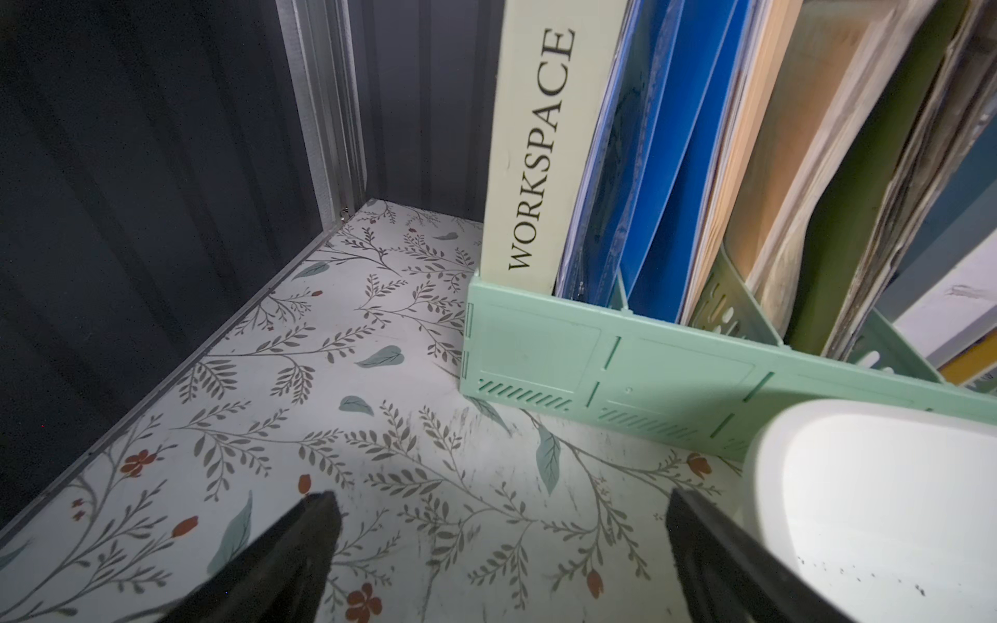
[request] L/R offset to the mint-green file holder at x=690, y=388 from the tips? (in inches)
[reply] right 4.3
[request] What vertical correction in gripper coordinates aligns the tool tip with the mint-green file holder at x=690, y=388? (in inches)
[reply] down 1.5
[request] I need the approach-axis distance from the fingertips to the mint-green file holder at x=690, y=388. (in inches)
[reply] 3.8
